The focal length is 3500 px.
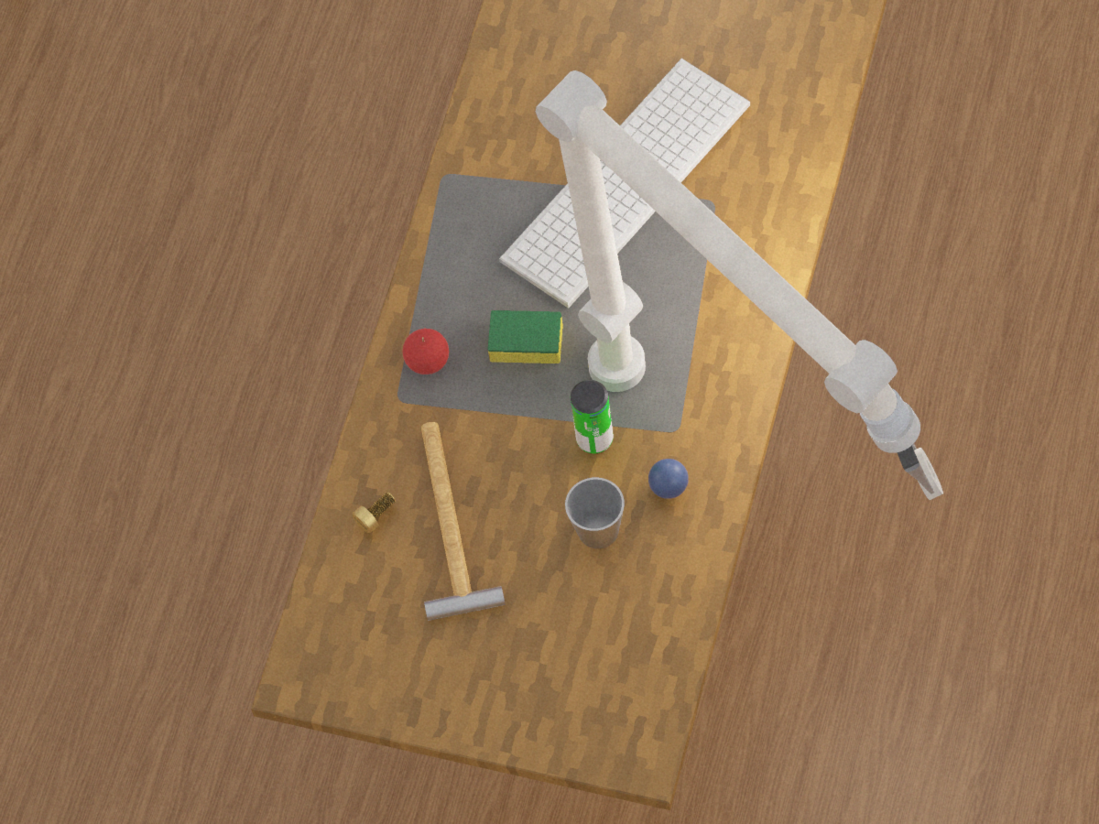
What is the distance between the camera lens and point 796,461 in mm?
5928

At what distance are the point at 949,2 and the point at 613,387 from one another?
1619mm

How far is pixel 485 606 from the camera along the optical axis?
4.88 meters

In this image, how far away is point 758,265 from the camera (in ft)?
14.37

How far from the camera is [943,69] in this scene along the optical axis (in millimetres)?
6267

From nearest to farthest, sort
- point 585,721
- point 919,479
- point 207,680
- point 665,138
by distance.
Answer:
point 919,479
point 585,721
point 665,138
point 207,680

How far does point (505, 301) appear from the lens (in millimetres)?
5116

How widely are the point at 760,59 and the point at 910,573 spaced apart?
1.01 m

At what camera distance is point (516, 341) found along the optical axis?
504.0 cm

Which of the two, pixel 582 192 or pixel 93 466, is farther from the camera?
pixel 93 466

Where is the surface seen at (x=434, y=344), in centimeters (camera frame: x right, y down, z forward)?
(-16.5, -9.7, 502.4)

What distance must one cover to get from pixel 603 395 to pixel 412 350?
0.32 meters

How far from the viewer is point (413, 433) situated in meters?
5.03

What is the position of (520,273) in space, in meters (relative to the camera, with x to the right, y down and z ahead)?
(-0.042, -0.203, 5.123)

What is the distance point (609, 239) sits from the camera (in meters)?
4.71

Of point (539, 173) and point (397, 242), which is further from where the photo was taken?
point (397, 242)

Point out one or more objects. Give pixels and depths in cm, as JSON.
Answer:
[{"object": "keyboard", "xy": [669, 136], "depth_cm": 520.9}, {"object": "bolt", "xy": [373, 513], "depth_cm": 494.4}]

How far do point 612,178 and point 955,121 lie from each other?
1224 mm
